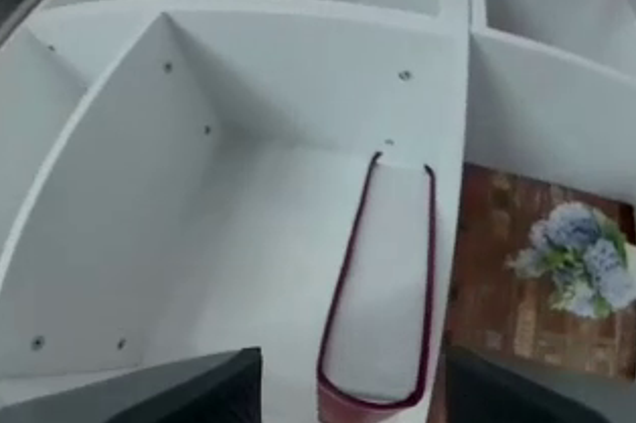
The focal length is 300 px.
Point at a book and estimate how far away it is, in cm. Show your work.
Position in the image: (379, 292)
Opposite edges: (337, 287), (434, 308)
Size in pixels = sqrt((434 - 337)^2 + (308 - 287)^2) = 99 px
Actual size: about 4.8 cm
Distance from the camera = focal length * actual size / size in pixels = 300 * 4.8 / 99 = 14.5 cm
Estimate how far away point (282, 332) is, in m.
0.38
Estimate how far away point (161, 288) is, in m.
0.38
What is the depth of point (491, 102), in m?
0.33
